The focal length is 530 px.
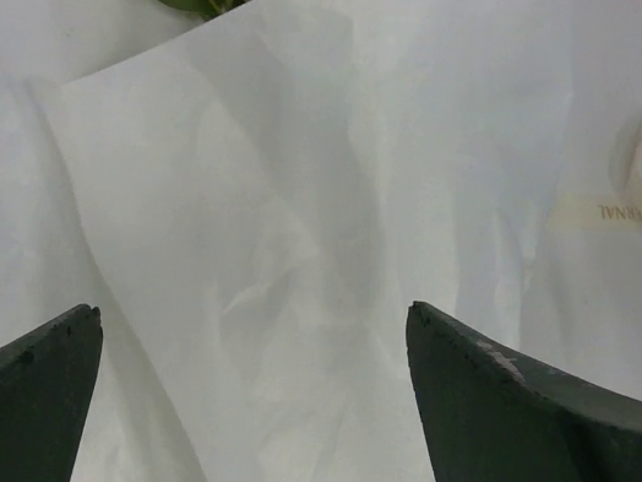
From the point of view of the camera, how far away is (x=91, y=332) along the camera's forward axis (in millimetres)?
131

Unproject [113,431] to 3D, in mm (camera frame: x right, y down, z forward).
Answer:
(-96, 88, 234)

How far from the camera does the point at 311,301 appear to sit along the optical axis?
28.4 cm

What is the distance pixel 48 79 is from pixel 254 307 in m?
0.153

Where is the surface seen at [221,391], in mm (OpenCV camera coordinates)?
(-50, 75, 259)

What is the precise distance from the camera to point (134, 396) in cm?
24.0

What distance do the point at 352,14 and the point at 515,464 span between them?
0.207 meters

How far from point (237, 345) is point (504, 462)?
0.621ft

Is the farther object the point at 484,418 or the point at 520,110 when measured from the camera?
the point at 520,110

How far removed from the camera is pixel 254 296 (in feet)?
0.899

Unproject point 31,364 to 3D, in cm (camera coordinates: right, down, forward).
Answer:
(-5.6, 2.4, 9.5)

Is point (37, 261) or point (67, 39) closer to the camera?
point (37, 261)

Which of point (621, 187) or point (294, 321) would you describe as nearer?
point (294, 321)

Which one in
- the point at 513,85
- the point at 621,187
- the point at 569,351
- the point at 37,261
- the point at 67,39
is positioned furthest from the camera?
the point at 621,187

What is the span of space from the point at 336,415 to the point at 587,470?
0.731ft

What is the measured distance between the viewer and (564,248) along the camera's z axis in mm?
376

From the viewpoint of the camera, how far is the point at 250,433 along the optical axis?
0.858 feet

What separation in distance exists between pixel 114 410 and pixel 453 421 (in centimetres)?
17.8

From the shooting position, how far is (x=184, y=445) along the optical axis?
24.7 cm

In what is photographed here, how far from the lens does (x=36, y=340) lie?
105 mm

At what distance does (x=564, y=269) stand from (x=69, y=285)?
1.018 ft

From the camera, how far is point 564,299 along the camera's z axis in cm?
36.8

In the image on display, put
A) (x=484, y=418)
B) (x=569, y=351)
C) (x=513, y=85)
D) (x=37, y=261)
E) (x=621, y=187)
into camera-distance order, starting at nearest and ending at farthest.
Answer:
(x=484, y=418), (x=37, y=261), (x=513, y=85), (x=569, y=351), (x=621, y=187)
